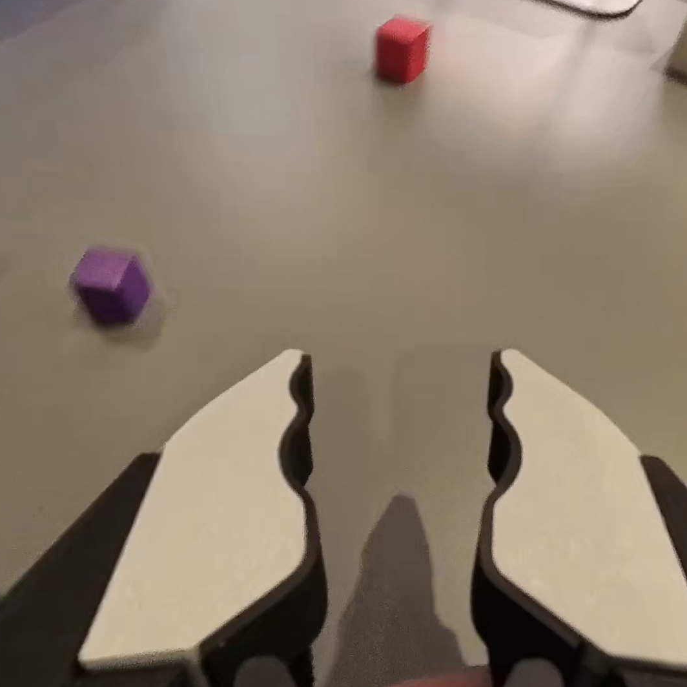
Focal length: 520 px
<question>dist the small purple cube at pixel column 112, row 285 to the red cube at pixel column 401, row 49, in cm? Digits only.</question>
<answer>23.0</answer>
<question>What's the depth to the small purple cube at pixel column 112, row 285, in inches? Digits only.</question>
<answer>8.7</answer>
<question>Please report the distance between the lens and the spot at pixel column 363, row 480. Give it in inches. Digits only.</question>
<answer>7.4</answer>
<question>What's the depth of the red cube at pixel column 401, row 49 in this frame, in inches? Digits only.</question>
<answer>13.2</answer>
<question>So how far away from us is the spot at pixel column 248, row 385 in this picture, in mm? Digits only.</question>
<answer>112</answer>
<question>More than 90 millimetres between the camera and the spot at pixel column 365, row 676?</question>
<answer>yes</answer>
